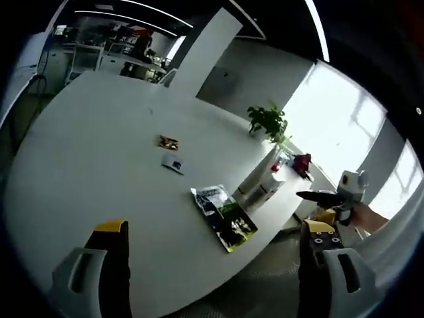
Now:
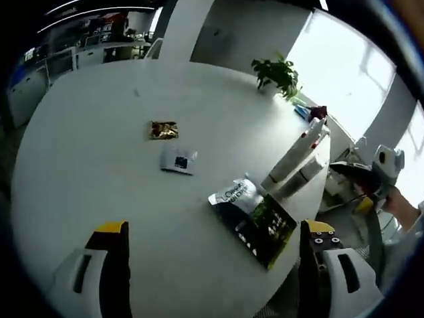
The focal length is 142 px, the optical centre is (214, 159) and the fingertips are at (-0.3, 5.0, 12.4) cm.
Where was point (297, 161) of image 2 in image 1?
[259, 177]
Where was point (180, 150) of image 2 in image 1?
[177, 157]
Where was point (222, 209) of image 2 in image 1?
[199, 199]
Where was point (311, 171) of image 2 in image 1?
[269, 185]
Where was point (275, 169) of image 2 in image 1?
[243, 183]
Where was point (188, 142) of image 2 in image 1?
[184, 155]
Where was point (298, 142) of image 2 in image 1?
[261, 163]
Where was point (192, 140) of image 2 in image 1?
[188, 155]
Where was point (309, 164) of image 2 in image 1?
[268, 180]
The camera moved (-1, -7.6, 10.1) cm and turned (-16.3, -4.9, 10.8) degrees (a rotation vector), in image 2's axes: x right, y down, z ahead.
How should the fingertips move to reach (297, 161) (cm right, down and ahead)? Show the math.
Match in image 1: (259, 177)
Lens distortion: large, but it mostly cancels out here
Without the rotation = (259, 177) rotated by (16.3, 4.9, -10.8) degrees = (272, 126)
Disparity in y = 126 - 161 = -35 px
Pixels from centre = 126 - 159 = -33 px
Depth = (focal length × move down - pixels from centre × move ahead) / disparity = (142 × (-7.6) - (-33) × 10.1) / (-35) = (-1079.2 - (-333.3)) / (-35) = -745.9 / (-35) = 21.3 cm
Right of the camera ≈ 14.3 cm
Down from the camera ≈ 0.3 cm
Offset = (right, down, depth) - fingertips = (14.3, 0.3, 21.3) - (-0.3, 5.0, 12.4) = (14.6, -4.7, 8.9) cm
Between the fingers? no
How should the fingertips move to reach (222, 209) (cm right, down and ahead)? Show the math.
Match in image 1: (199, 199)
Lens distortion: small
Without the rotation = (199, 199) rotated by (16.3, 4.9, -10.8) degrees = (215, 159)
Disparity in y = 159 - 209 = -50 px
Pixels from centre = 159 - 159 = 0 px
Depth = (focal length × move down - pixels from centre × move ahead) / disparity = (142 × (-7.6) - 0 × 10.1) / (-50) = (-1079.2 - 0) / (-50) = -1079.2 / (-50) = 21.6 cm
Right of the camera ≈ 1.2 cm
Down from the camera ≈ 8.0 cm
Offset = (right, down, depth) - fingertips = (1.2, 8.0, 21.6) - (-0.3, 5.0, 12.4) = (1.5, 3.0, 9.2) cm
Between the fingers? no
